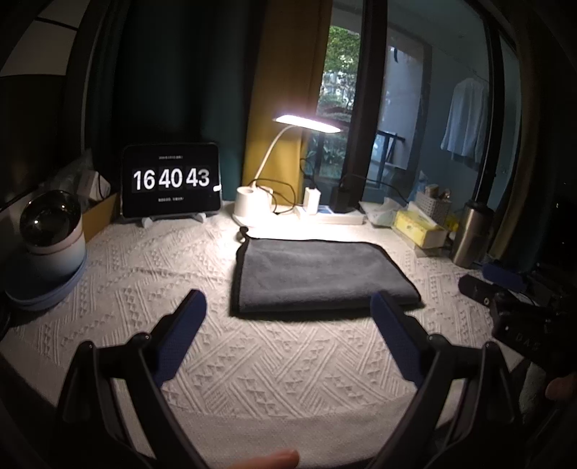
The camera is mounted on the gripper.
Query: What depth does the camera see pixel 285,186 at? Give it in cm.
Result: 57.4 centimetres
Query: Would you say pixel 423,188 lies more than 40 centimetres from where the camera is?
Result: yes
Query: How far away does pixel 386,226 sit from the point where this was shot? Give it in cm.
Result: 61.8 centimetres
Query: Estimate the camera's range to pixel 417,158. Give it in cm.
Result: 205.9 centimetres
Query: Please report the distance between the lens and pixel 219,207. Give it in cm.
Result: 51.5 centimetres
